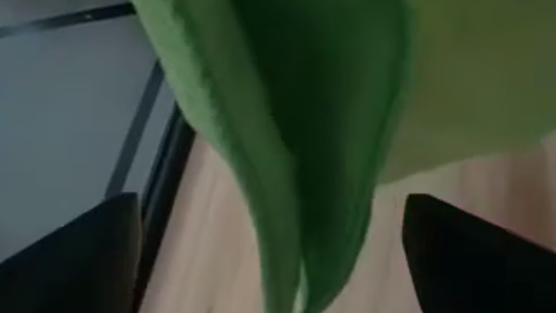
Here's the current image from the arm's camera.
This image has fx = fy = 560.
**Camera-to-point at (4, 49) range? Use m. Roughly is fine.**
About 2.5 metres.

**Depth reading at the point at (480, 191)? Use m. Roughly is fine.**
About 0.3 metres.

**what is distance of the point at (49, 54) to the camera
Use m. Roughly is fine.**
About 2.3 metres.

